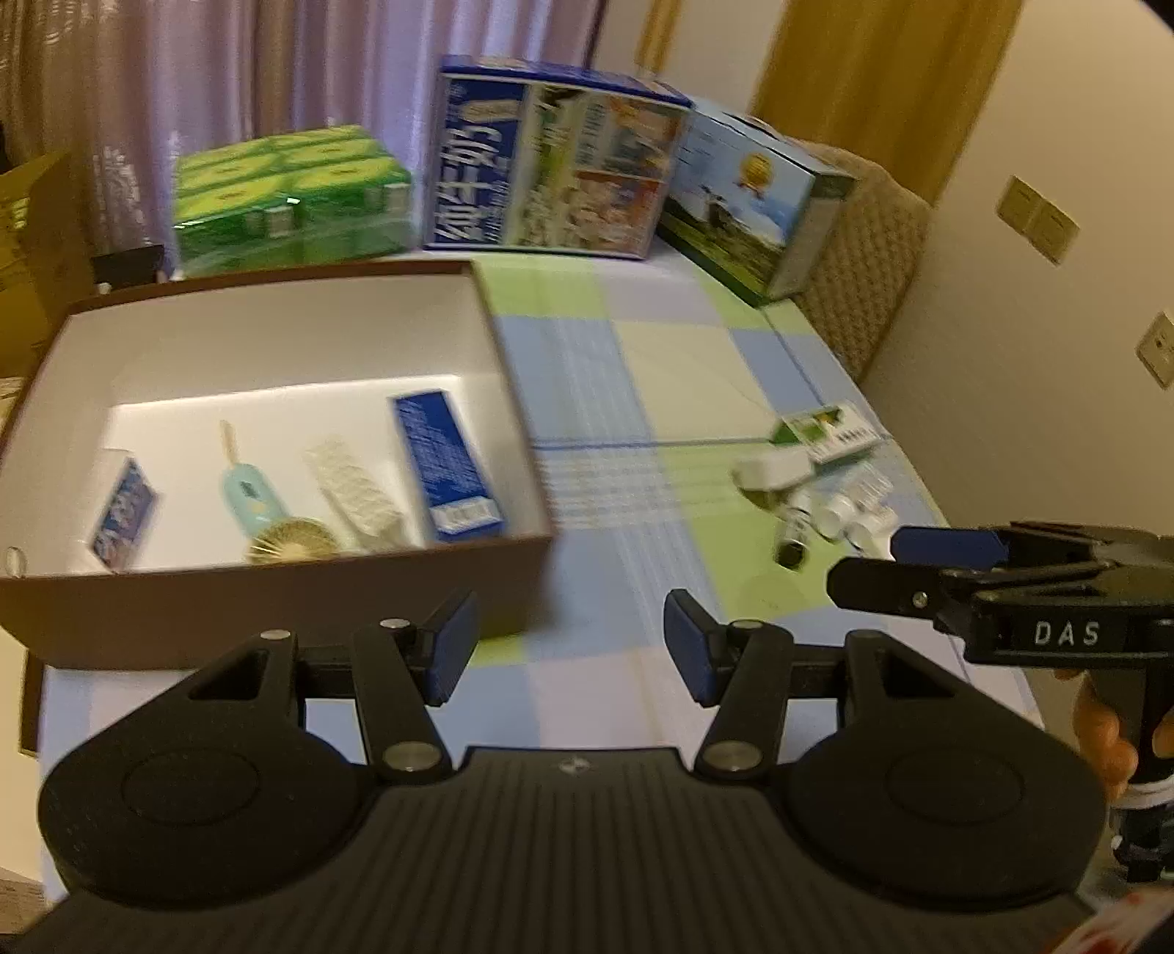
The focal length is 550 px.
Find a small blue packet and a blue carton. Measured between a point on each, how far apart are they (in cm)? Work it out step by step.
Small blue packet: at (462, 508), depth ≈ 30.6 cm
Blue carton: at (548, 157), depth ≈ 53.0 cm
Offset in the image plane ≈ 36.2 cm
Depth offset = 53.0 - 30.6 = 22.4 cm
Distance = sqrt(offset in the image plane^2 + depth offset^2) = sqrt(36.2^2 + 22.4^2) = 42.6 cm
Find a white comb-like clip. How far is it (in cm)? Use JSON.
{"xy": [368, 511], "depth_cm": 31.3}
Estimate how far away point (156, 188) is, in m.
1.10
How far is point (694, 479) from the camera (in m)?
0.45
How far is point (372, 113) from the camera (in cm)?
119.2
